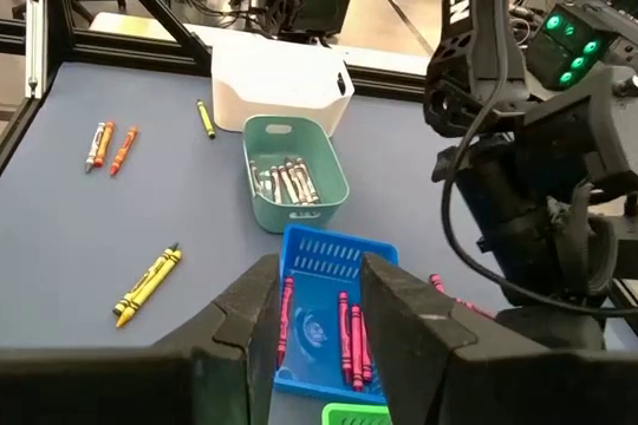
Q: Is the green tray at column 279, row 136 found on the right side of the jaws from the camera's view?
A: no
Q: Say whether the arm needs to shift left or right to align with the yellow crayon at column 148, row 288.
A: My answer: left.
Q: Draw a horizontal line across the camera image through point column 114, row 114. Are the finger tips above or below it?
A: In the camera image, the finger tips are below point column 114, row 114.
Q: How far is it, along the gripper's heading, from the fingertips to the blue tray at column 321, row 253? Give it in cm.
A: About 25.1 cm.
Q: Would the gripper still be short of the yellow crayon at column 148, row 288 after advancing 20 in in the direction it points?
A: no
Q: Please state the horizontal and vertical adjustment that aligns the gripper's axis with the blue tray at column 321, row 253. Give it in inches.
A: Move the gripper 1.1 in to the right and 4.7 in down.
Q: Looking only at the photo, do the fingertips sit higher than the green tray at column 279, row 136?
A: No.
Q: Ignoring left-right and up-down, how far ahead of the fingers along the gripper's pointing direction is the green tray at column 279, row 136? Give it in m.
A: Around 0.413 m to go.
